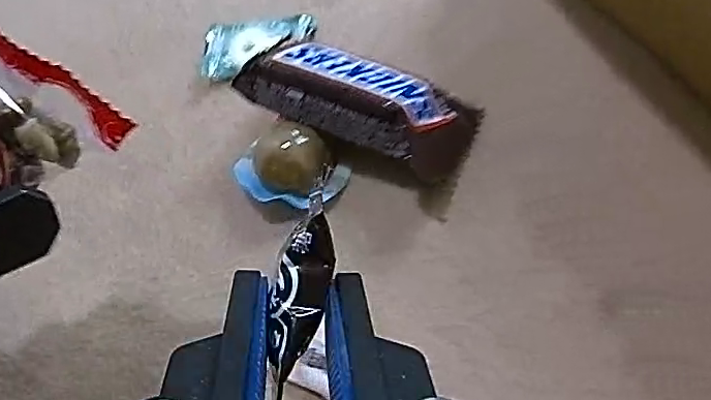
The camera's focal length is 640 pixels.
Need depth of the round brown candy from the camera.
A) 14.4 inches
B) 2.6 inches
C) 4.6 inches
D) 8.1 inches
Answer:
D
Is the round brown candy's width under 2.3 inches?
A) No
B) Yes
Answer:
B
